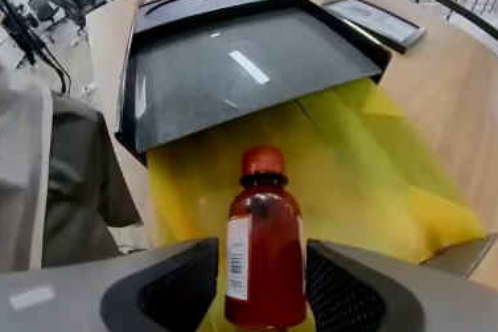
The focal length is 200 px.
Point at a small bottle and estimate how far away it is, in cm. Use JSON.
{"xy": [263, 257], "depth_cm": 8.7}
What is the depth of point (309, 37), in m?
0.175
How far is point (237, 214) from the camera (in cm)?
9.7
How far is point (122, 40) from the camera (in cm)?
34.9
